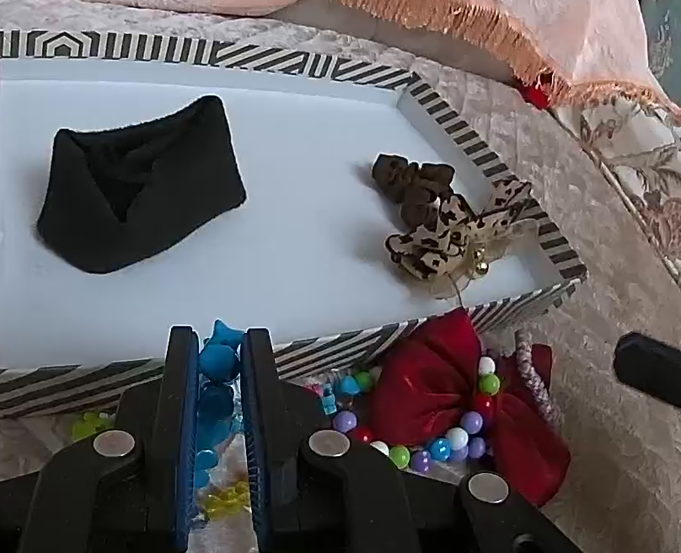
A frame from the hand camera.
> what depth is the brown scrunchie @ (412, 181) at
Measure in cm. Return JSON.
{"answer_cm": 31.7}
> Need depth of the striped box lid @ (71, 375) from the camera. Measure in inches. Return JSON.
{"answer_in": 5.4}
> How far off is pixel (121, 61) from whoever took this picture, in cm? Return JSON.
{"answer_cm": 28.5}
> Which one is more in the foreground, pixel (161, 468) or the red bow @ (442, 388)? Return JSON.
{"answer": "pixel (161, 468)"}
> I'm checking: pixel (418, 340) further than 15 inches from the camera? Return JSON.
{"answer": false}
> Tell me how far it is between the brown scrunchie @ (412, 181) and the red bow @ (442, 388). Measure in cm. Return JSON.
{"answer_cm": 14.8}
